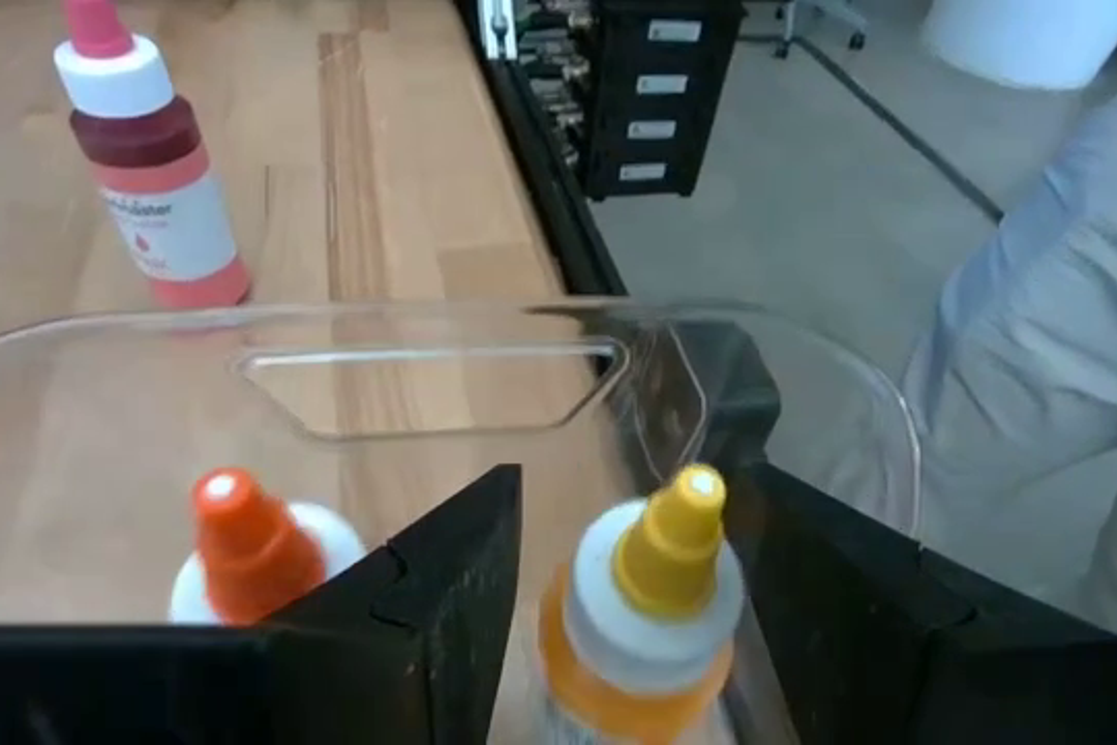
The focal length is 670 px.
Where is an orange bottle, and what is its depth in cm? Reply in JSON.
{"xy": [607, 681], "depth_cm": 9.4}
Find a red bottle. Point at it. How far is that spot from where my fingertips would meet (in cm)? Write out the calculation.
Where the fingertips would meet: pixel (637, 496), depth ~ 11.0 cm
Red bottle: pixel (135, 123), depth ~ 20.4 cm
Ahead = object depth - fingertip depth = 20.4 - 11.0 = 9.4 cm
Right of the fingertips ~ -14.5 cm
Down from the fingertips ~ -9.8 cm
Distance = sqrt(ahead**2 + right**2 + down**2) = sqrt(9.4**2 + (-14.5)**2 + (-9.8)**2) = 19.9 cm
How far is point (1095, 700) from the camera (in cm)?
4.2
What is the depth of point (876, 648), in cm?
6.7
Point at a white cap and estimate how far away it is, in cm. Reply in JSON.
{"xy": [121, 85], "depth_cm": 19.6}
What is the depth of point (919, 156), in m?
2.184
